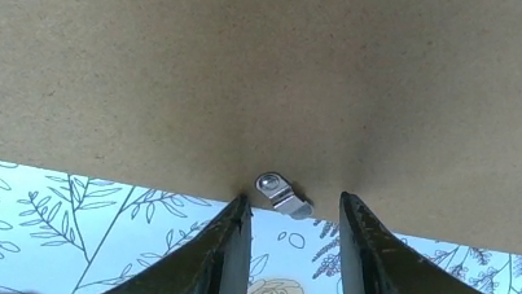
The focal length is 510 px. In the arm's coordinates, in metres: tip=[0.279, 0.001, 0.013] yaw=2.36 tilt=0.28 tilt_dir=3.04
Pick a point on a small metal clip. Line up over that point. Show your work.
Small metal clip: at (286, 201)
Spot straight below the gripper: (289, 200)
Gap right in the picture ≈ -0.001 m
Gap up in the picture ≈ -0.001 m
Picture right, in the arm's axes = (cos(yaw), sin(yaw)) = (cos(2.36), sin(2.36)) = (-0.710, 0.704)
Picture up, in the arm's axes = (-sin(yaw), cos(yaw)) = (-0.704, -0.710)
Move = gap right × picture right + gap up × picture up = -0.001 × (-0.710, 0.704) + (-0.001) × (-0.704, -0.710) = (0.001, 0.000) m
New position = tip + move = (0.279, 0.001) + (0.001, 0.000) = (0.280, 0.001) m
Length of the move = √(0.001² + 0.000²) = 0.001 m
Lined up already (within 0.02 m)? 0.001 < 0.02, so yes
